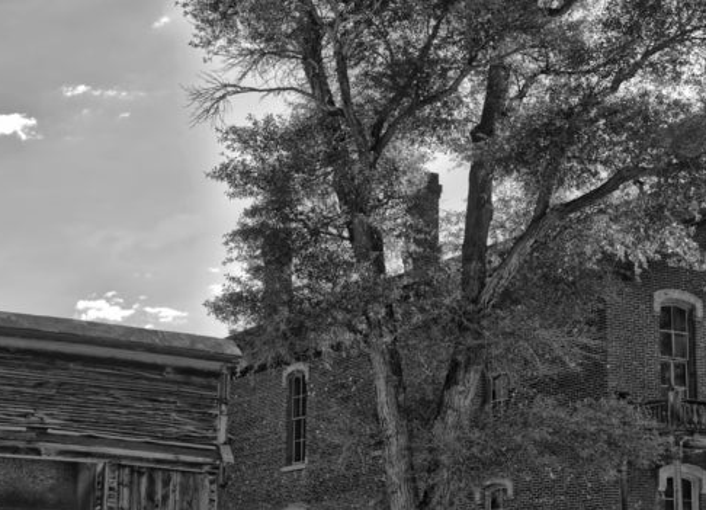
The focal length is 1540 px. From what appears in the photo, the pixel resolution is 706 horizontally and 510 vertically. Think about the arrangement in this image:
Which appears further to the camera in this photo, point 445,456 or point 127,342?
point 445,456

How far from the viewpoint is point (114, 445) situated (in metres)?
19.3

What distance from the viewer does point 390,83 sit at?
25.9 m

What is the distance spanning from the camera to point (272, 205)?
24861 mm

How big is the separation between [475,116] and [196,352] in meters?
9.31

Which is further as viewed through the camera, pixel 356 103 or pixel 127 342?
pixel 356 103

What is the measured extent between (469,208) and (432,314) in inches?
124

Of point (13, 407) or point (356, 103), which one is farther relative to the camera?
point (356, 103)

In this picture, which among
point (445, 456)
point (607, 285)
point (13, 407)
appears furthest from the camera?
point (607, 285)

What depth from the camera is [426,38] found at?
84.2 feet

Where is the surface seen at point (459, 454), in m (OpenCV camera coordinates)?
(1.66, 3.10, 23.85)

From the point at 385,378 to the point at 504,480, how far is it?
6101mm

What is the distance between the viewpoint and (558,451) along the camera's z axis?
1026 inches

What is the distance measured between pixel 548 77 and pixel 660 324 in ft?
21.7

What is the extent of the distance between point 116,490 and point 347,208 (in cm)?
726

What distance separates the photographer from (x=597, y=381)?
29.4 meters

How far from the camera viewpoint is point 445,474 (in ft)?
79.0

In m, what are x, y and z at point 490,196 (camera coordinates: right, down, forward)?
(2.40, -1.01, 26.95)

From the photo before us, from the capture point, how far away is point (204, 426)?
2020 centimetres

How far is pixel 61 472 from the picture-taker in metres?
20.3

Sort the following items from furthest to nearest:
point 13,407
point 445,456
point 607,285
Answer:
point 607,285 → point 445,456 → point 13,407

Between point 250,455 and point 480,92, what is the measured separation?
46.0 ft

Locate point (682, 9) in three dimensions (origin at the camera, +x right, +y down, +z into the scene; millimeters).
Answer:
(5538, -4125, 26194)
